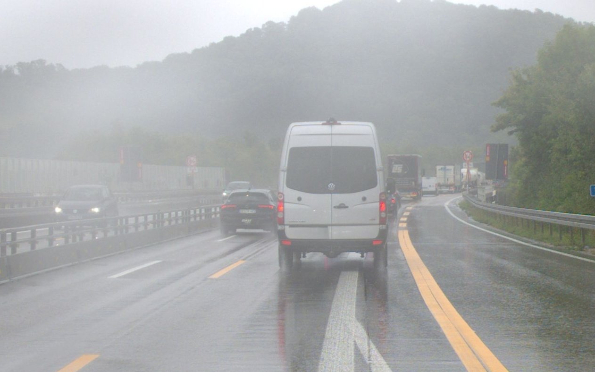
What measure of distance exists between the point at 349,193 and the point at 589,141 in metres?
38.5

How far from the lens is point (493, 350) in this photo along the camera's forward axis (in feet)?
48.0

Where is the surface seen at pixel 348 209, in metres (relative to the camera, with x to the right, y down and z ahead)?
(0.88, 0.40, 27.81)

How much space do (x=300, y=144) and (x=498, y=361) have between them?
47.5ft

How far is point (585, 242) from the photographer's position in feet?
133

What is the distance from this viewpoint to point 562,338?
36.6 meters

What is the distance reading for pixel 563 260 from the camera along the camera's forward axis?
36.9 m

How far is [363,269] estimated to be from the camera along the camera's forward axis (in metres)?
27.9

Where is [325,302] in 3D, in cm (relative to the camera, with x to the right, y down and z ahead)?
(49, 200, 2791)

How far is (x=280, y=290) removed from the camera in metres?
27.8

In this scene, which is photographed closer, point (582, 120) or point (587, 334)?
point (587, 334)

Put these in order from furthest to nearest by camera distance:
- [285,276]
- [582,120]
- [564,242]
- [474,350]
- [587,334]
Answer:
1. [582,120]
2. [564,242]
3. [587,334]
4. [285,276]
5. [474,350]

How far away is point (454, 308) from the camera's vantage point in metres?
19.2

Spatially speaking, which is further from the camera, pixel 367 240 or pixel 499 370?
pixel 367 240

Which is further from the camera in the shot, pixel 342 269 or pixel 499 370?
pixel 342 269

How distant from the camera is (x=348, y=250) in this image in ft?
93.7

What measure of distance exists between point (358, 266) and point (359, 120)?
255cm

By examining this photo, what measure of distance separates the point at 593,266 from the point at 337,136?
11062 millimetres

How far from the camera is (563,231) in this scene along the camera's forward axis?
45.9m

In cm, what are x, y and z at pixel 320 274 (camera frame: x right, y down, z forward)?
(40, 152, 2790)

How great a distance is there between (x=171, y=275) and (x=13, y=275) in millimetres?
3631

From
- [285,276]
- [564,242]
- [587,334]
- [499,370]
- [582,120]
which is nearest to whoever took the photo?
[499,370]

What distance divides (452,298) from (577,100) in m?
54.6
